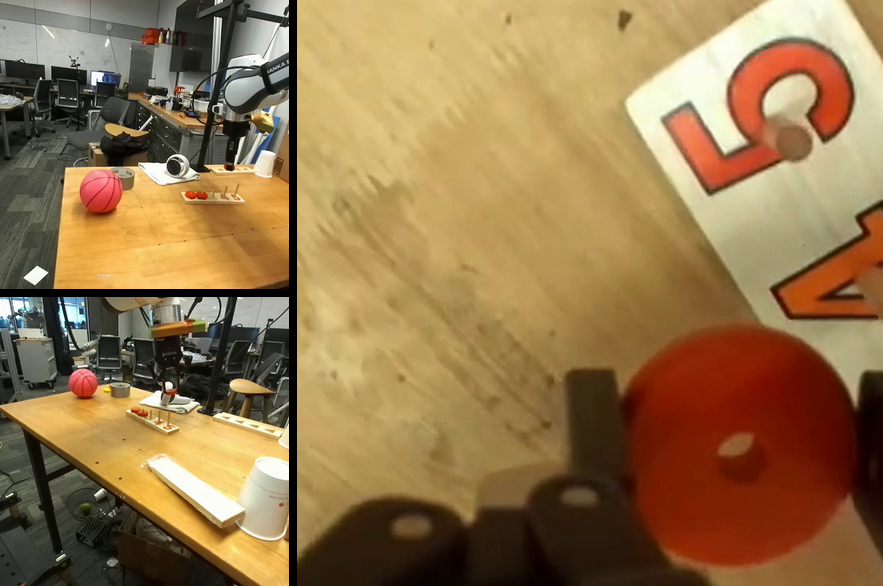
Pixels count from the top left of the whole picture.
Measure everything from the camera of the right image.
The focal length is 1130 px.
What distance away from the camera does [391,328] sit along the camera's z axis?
11.48 inches

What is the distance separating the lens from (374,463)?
301 mm

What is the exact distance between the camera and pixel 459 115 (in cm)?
27.8

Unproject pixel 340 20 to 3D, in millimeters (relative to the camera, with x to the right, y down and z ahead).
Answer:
(-62, -67, 276)

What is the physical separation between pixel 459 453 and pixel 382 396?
2.5 cm

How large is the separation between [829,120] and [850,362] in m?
0.059

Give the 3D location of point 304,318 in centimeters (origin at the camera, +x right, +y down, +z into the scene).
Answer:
(-7.5, 0.6, 29.4)

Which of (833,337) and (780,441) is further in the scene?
(833,337)

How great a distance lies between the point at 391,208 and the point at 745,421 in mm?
147

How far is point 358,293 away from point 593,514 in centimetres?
18.0

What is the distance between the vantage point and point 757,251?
272 mm

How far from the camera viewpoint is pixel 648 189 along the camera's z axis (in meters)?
0.277

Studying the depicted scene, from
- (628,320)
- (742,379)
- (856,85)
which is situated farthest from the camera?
(628,320)

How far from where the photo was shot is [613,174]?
0.908ft

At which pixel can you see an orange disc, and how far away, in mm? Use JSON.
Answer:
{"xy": [742, 384], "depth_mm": 162}

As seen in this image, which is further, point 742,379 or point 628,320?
point 628,320

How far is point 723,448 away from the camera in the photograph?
0.541 ft

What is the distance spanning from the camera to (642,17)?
10.53 inches
